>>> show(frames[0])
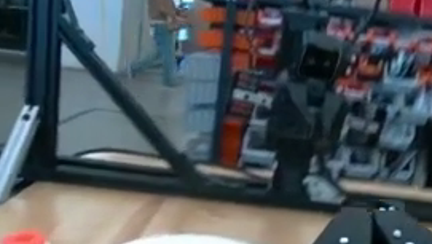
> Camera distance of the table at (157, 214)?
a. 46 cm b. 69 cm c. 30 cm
b
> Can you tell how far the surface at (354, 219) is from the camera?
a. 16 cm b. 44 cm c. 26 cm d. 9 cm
d
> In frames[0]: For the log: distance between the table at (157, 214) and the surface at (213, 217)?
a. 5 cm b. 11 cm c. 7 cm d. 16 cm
c
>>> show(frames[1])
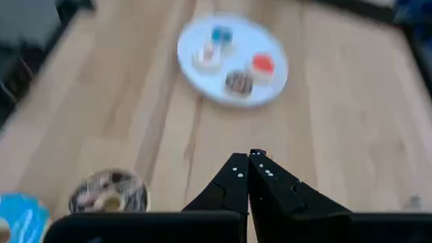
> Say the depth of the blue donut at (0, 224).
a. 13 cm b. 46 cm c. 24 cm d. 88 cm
c
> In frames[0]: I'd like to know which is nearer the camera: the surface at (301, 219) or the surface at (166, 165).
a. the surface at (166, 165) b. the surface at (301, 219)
b
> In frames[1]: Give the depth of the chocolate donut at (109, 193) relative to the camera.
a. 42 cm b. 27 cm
b
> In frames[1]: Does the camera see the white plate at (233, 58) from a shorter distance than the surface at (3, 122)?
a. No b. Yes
a
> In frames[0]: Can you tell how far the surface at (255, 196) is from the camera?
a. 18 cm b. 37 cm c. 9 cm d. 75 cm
d
